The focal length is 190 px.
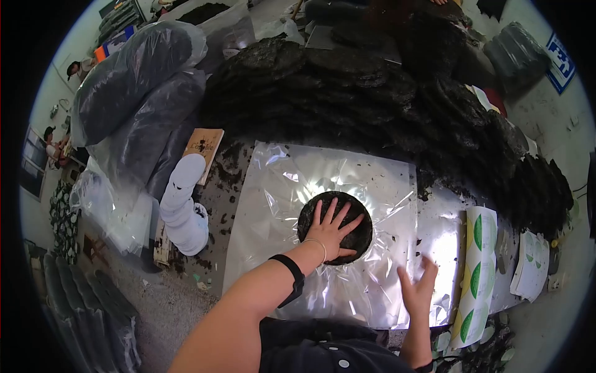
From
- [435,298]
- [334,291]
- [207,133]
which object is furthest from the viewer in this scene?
[207,133]

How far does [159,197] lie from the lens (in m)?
0.482

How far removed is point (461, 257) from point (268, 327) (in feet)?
2.105

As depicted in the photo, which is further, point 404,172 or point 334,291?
point 404,172

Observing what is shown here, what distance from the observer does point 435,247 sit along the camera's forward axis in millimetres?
499

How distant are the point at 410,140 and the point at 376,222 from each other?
0.881 ft

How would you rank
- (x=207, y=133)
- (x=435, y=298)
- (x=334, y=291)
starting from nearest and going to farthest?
(x=334, y=291) → (x=435, y=298) → (x=207, y=133)

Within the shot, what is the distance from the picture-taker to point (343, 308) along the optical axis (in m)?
0.398

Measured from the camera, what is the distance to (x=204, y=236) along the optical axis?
0.481 metres

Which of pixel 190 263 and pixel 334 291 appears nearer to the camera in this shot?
pixel 334 291

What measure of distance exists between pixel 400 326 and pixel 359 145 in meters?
0.582

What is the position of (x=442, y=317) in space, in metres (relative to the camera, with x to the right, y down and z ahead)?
(0.432, 0.408, 0.427)

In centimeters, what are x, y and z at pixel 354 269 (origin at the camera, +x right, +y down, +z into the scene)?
(9.9, 17.2, 41.6)

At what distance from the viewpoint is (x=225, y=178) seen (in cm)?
55.5

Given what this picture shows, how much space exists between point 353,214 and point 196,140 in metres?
0.583

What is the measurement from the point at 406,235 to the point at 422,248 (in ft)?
0.252

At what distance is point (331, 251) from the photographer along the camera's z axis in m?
0.428

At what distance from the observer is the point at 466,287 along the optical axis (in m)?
0.416

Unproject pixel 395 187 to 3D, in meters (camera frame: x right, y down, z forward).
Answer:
(0.251, -0.024, 0.542)

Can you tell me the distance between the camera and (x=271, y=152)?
1.839 ft

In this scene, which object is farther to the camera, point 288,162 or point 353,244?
point 288,162

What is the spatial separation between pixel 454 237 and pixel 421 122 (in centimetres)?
39.5

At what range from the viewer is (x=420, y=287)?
0.999ft
